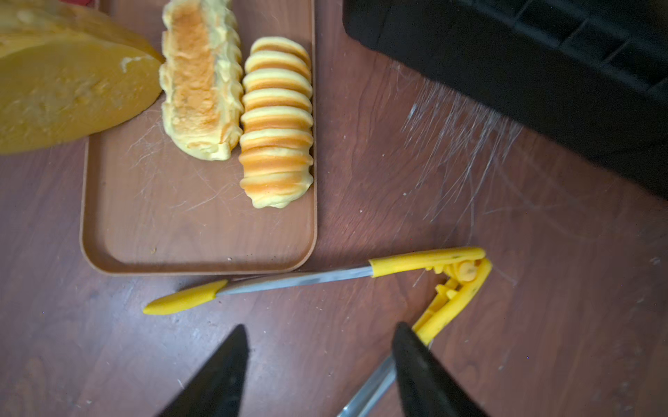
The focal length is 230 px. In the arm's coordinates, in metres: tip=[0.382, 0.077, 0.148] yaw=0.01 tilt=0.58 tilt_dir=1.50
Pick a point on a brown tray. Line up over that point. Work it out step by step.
Brown tray: pixel (170, 218)
Going straight down, the gripper lands at: (317, 279)
Gap right in the image ~ -0.145 m
Gap up in the image ~ 0.051 m
Image right, in the arm's axes = (cos(yaw), sin(yaw)) = (cos(0.01), sin(0.01)) = (1.000, 0.010)
Image up, in the arm's axes = (-sin(yaw), cos(yaw)) = (-0.010, 1.000)
Move = gap right * image right + gap up * image up = -0.145 * (1.000, 0.010) + 0.051 * (-0.010, 1.000) = (-0.146, 0.050) m
New position = tip + move = (0.382, 0.077) + (-0.146, 0.050) = (0.236, 0.127) m
Length of the move = sqrt((-0.146)**2 + 0.050**2) = 0.154 m
Already lined up (within 0.02 m)? 0.154 >= 0.02, so no
